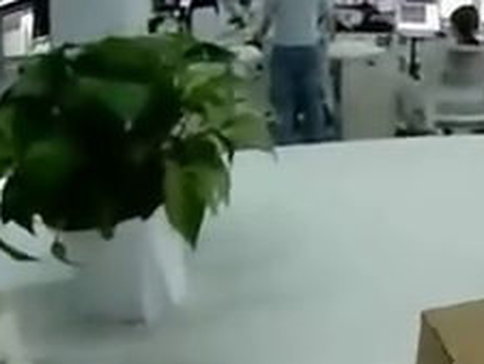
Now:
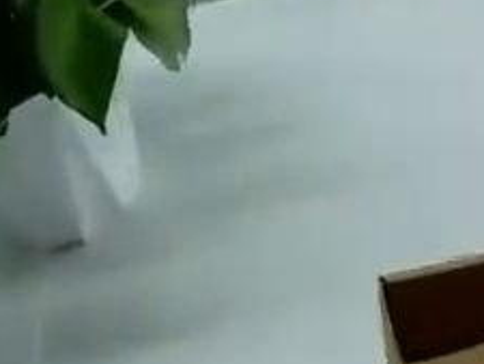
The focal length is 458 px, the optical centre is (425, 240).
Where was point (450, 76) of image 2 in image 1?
[403, 227]
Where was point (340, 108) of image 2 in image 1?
[323, 249]
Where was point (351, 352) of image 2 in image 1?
out of view
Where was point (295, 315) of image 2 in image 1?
out of view
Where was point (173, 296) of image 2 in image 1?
[210, 357]
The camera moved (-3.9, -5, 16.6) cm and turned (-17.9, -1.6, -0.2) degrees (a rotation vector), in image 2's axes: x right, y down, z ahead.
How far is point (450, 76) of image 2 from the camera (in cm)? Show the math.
Same point in image 1: (403, 227)
Lens distortion: too large to triangulate
Depth by eye ≈ 45.7 cm
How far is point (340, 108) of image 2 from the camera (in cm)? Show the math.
Same point in image 1: (323, 249)
Lens distortion: too large to triangulate
Depth by eye ≈ 40.2 cm
